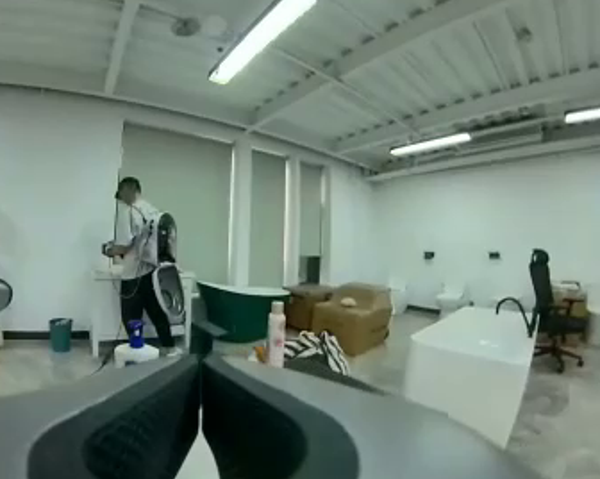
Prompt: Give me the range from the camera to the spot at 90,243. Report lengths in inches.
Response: 84.4 inches

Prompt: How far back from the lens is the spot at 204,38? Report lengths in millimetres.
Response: 1841 millimetres

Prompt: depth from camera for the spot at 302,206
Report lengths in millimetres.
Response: 4452 millimetres

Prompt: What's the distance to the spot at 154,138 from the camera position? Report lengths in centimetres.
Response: 274.2 centimetres

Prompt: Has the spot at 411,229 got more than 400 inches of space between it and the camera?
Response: no

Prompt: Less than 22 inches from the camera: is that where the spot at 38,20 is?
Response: no

